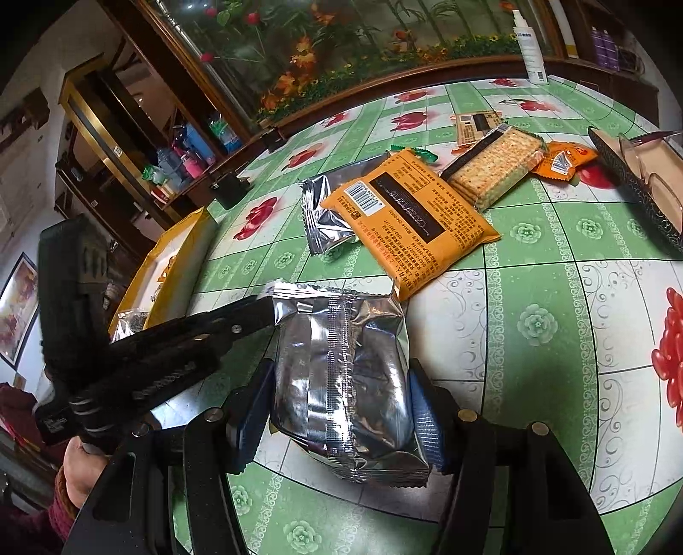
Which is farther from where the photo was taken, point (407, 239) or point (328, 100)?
point (328, 100)

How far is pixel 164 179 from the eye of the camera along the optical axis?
61.55 inches

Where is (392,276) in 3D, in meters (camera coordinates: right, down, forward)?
(0.031, -0.011, 0.147)

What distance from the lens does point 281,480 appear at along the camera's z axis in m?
0.118

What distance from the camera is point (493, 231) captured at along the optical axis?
143 mm

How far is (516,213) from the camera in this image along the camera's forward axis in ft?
0.490

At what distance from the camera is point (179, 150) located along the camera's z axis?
145.0 cm

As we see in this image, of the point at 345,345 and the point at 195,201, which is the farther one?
the point at 195,201

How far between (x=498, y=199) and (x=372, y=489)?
208 millimetres

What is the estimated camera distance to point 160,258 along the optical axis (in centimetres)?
45.0

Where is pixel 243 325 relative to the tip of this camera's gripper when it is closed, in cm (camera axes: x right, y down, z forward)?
(-6.0, -1.7, 2.8)

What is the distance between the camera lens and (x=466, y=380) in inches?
4.33

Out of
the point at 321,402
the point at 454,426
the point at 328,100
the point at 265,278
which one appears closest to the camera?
the point at 454,426

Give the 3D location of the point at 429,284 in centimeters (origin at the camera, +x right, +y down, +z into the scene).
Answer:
(5.6, -0.6, 15.3)

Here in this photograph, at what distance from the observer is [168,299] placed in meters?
0.258

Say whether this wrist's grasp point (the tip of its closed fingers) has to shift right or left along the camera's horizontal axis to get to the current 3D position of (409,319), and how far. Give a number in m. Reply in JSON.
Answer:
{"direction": "right", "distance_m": 0.040}

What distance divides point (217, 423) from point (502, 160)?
22.9cm

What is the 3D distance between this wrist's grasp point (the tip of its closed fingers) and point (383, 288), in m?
0.063

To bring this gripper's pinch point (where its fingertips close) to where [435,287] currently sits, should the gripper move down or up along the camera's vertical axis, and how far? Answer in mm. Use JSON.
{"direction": "up", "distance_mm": 41}

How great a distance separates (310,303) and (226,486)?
0.295ft

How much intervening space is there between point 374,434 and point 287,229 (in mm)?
238

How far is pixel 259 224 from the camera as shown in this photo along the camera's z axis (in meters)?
0.333

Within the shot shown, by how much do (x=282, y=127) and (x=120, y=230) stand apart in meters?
3.136

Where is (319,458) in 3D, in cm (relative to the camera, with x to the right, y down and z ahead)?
(-0.7, 6.5, 8.9)

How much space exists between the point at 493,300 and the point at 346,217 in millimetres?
103

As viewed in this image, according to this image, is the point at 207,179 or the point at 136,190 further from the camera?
the point at 136,190

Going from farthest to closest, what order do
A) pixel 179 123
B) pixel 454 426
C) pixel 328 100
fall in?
pixel 179 123
pixel 328 100
pixel 454 426
